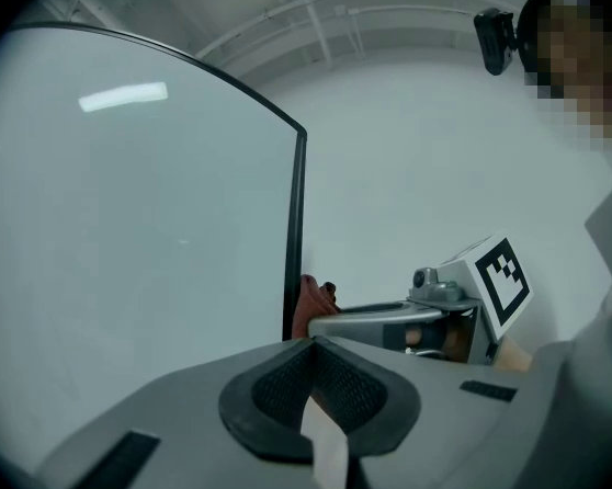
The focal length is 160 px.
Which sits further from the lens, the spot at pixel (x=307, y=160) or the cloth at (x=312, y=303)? spot at pixel (x=307, y=160)
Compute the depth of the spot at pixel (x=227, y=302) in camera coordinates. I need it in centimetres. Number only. 12.1
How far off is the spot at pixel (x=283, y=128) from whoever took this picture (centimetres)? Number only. 22.8
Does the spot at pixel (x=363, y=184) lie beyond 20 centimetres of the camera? Yes.
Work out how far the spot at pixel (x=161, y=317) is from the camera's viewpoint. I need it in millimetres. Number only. 86
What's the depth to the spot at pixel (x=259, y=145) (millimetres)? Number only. 186
